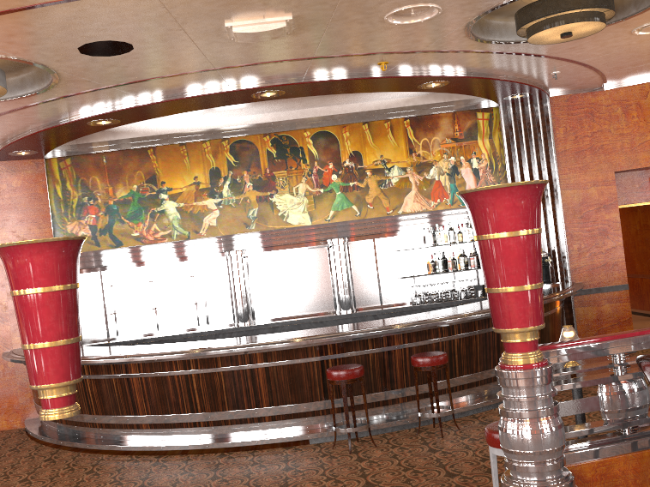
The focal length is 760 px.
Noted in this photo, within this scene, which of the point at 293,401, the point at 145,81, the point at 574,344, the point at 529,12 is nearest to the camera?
the point at 574,344

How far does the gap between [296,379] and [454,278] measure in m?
3.96

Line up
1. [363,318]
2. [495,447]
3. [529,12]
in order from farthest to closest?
[363,318]
[529,12]
[495,447]

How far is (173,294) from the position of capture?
34.6 feet

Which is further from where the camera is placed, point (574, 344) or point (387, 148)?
point (387, 148)

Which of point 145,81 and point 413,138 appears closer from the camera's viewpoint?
point 145,81

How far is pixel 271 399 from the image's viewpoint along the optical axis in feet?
24.6

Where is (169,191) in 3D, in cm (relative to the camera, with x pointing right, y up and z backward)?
(-213, 71, -1035)

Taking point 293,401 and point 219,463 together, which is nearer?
point 219,463

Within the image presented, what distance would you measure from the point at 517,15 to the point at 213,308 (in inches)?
232

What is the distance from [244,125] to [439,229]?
3.07 metres

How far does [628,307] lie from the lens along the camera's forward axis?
33.9 feet

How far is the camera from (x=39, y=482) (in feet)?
23.2

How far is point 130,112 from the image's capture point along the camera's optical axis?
26.3 feet

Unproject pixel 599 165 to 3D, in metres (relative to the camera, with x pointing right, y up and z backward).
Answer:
(3.70, 1.04, -10.34)

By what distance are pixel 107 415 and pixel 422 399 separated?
3.34m

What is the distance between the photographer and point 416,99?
1047 centimetres

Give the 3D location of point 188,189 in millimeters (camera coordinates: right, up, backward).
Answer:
(-1872, 745, -10368)

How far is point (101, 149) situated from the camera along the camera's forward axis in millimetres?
10259

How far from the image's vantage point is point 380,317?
10.2m

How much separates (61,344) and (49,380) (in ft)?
0.51

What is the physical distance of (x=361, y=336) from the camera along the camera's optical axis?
286 inches

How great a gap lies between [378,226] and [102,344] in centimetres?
403
